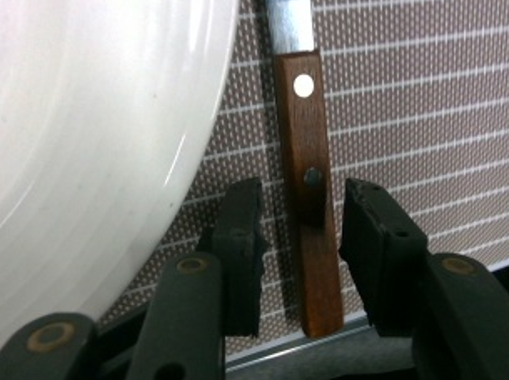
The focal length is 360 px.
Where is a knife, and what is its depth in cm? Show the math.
Location: (294, 52)
Opposite edges: (284, 162), (327, 158)
Apparent span = √((327 − 284)² + (162 − 158)²) = 43 px
Actual span ≈ 1.1 cm
Distance from the camera = focal length × actual span / apparent span = 360 × 1.1 / 43 = 9.2 cm
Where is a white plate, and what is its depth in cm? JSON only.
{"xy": [72, 74], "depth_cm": 7.0}
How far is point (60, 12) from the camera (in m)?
0.07
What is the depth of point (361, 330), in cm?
14.4
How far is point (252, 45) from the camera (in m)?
0.10
